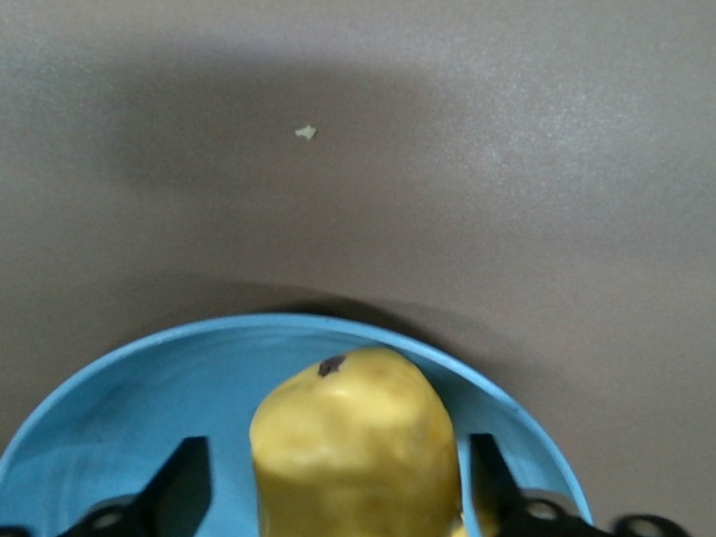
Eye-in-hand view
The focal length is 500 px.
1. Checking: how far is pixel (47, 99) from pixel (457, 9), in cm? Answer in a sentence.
Measured in 3D, the distance from pixel (47, 99) to pixel (457, 9) is 12.0 cm.
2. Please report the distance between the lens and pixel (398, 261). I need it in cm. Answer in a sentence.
Pixel (398, 261) appears at a camera distance of 15.5 cm.
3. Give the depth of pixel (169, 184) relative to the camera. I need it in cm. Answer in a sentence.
The estimated depth of pixel (169, 184) from the camera is 15.2 cm.
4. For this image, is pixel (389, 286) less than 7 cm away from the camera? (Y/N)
N
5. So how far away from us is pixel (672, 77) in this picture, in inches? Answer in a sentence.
From where the picture was taken, pixel (672, 77) is about 5.4 in away.
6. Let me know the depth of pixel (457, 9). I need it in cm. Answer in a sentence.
Along the camera's viewing axis, pixel (457, 9) is 13.6 cm out.
